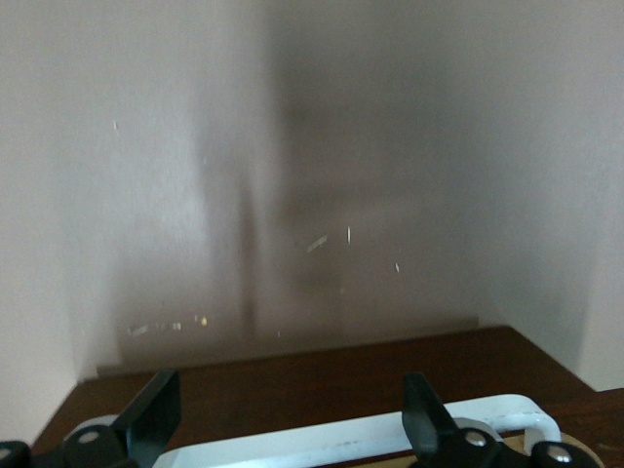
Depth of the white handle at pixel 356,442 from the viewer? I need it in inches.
about 6.1 in

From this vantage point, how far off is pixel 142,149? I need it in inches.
about 9.4 in

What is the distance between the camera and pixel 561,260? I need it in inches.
about 12.2 in

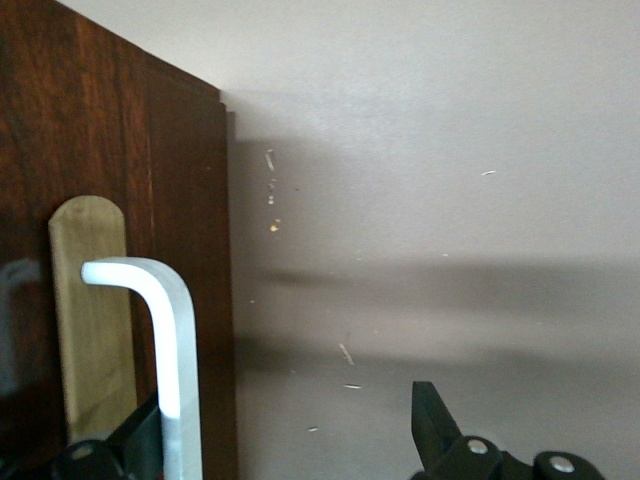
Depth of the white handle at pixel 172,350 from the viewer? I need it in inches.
about 4.8 in

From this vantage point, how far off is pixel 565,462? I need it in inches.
about 3.7 in

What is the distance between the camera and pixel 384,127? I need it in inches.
about 9.4 in

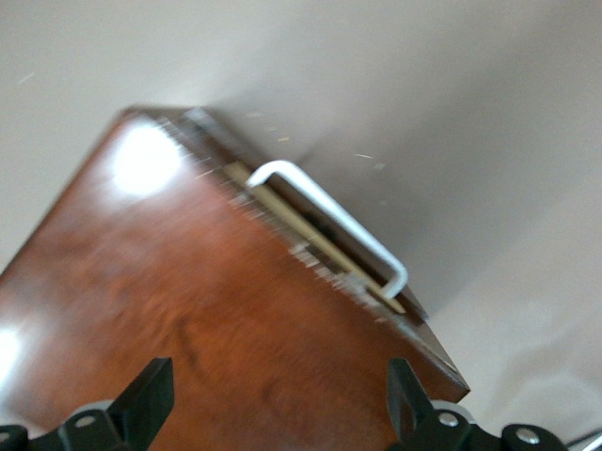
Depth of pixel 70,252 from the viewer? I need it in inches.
about 9.8 in

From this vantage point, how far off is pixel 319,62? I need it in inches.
about 16.2 in

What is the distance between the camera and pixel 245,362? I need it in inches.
about 11.1 in

